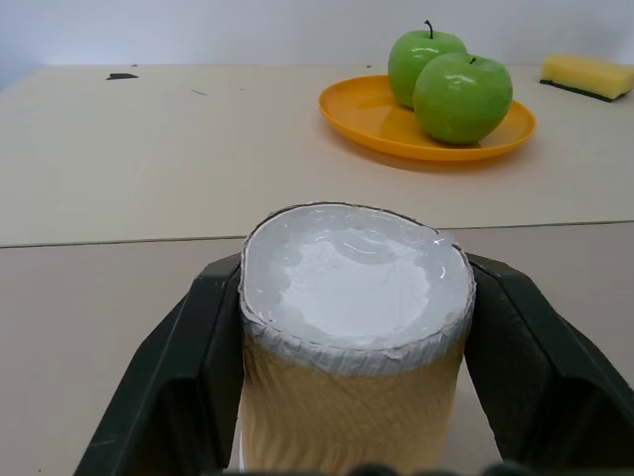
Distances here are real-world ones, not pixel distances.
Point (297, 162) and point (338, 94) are 6 in apart.
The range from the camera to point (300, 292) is 3 in.
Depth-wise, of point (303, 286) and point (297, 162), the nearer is point (303, 286).
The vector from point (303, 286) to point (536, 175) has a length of 12 in.
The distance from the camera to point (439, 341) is 3 in.
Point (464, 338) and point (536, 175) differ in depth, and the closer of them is point (464, 338).
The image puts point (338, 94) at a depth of 17 in.
